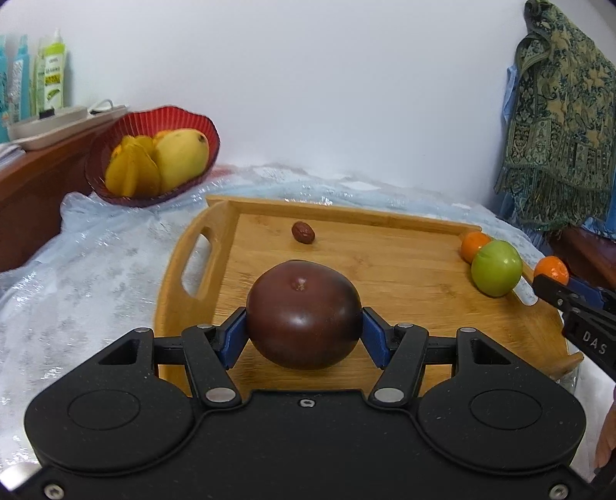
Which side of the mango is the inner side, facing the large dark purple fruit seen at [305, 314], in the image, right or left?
right
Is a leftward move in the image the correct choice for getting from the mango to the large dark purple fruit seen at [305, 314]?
no
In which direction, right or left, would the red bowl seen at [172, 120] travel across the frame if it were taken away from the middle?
left
